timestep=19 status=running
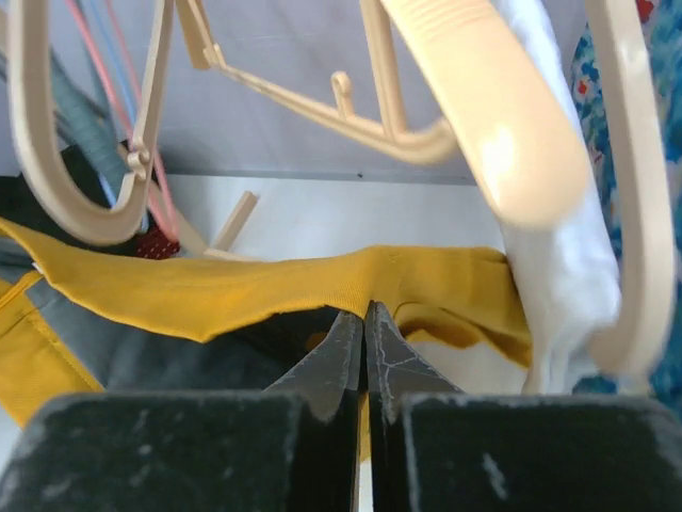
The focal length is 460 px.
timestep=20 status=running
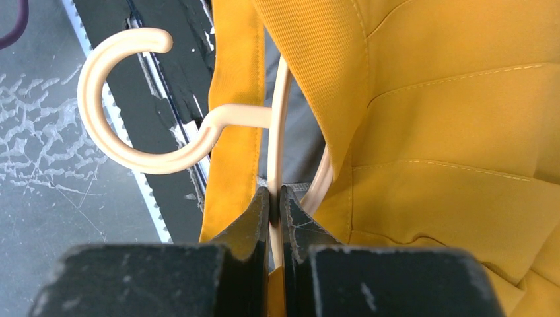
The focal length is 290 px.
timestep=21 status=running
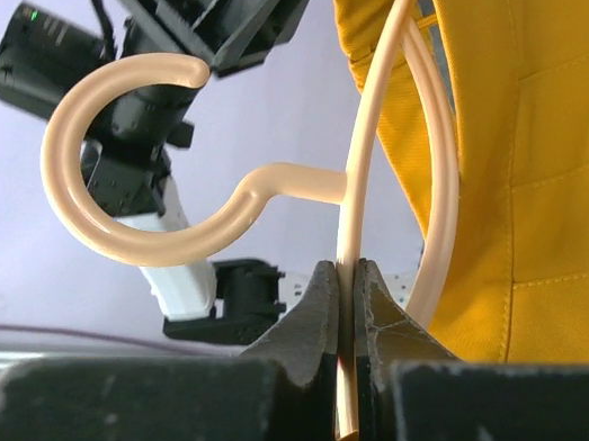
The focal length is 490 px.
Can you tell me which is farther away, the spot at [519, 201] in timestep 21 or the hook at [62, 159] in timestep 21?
Probably the spot at [519, 201] in timestep 21.
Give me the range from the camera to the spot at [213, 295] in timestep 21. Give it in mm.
573 mm.
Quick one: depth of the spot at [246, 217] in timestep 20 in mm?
It's 99 mm away.
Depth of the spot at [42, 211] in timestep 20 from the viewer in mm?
Depth: 301 mm.
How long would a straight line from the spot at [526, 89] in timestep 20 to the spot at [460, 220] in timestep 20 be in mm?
Somewhere around 77 mm.
